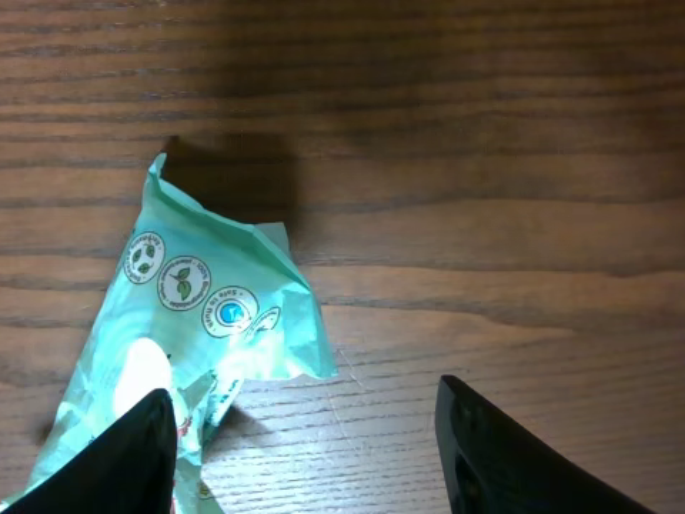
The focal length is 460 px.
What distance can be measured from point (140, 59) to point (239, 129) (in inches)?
1.40

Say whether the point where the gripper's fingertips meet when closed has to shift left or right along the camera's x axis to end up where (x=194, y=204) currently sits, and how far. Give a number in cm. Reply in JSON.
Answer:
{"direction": "left", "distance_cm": 3.1}

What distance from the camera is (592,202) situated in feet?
0.543

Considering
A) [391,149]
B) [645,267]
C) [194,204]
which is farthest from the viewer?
[645,267]

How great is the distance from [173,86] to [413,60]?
7.4cm

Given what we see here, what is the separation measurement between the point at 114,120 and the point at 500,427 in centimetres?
13.1

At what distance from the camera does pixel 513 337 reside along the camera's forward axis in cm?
17.2

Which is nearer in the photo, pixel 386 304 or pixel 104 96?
pixel 104 96

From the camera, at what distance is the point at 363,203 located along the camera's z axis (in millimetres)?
153

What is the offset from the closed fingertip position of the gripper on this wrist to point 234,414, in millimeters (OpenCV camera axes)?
(-28, 22, 68)

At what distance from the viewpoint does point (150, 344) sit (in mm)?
107

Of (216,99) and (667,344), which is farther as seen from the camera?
(667,344)

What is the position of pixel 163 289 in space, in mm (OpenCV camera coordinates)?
(-44, 8, 110)

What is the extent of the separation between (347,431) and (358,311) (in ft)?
0.151

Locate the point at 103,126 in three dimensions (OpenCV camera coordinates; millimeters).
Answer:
(-74, -40, 135)

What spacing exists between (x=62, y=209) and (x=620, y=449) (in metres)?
0.221

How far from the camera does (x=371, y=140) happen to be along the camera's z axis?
0.489 ft

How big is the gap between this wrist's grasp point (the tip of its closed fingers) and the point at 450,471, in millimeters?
32

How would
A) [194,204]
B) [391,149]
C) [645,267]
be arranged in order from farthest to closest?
[645,267] → [391,149] → [194,204]

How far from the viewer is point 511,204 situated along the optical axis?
6.34 inches

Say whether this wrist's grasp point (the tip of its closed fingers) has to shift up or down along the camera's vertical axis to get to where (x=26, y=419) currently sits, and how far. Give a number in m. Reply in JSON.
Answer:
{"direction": "down", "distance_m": 0.022}

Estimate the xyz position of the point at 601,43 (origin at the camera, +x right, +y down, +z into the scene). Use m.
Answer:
(0.081, -0.068, 0.154)

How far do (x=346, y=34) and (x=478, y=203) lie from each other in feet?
0.226

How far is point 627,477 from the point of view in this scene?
7.60 inches

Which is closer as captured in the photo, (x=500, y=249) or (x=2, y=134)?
(x=2, y=134)

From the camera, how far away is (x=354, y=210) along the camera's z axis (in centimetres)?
15.3

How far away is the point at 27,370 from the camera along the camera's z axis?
0.147 m
